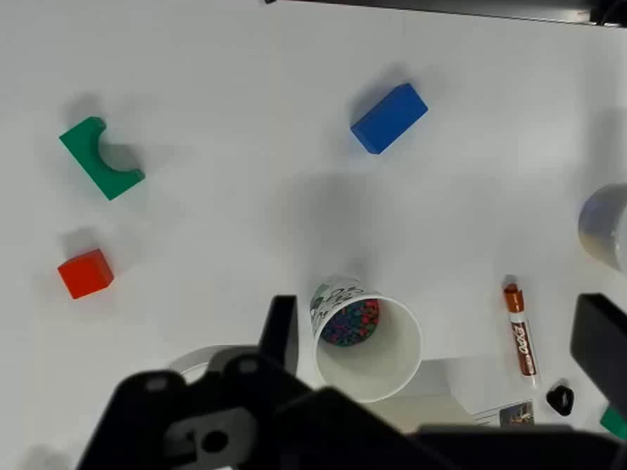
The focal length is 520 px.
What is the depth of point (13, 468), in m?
0.480
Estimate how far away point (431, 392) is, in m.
0.549
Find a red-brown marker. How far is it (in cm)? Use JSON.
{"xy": [523, 339], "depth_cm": 54.4}
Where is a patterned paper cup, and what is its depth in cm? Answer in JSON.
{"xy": [374, 368], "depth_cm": 44.7}
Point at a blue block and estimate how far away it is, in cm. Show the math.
Pixel: (390, 119)
Edge pixels: (359, 143), (417, 92)
Apparent span = √((417 - 359)² + (143 - 92)²) = 77 px
Physical span ≈ 6.5 cm
Depth = focal length · physical span / apparent span = 520 · 6.5 / 77 = 43.9 cm
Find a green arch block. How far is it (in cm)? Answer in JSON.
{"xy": [98, 162], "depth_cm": 42.0}
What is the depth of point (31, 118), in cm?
42.1
